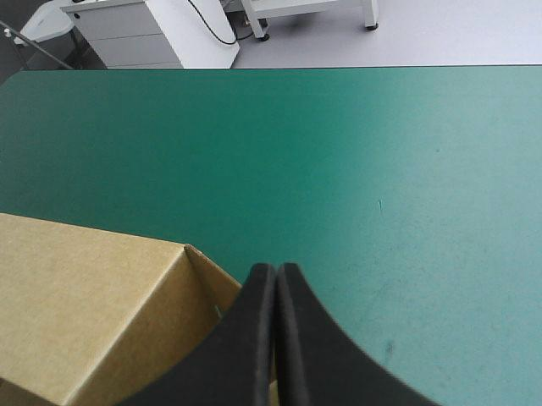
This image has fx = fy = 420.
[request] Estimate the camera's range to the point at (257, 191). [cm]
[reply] 50.8cm
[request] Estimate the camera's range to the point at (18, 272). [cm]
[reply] 26.5cm
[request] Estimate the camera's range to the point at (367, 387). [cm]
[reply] 6.4cm
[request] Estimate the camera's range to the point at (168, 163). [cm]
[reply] 59.0cm
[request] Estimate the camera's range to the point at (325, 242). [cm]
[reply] 43.7cm
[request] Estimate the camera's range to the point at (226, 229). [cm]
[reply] 48.8cm
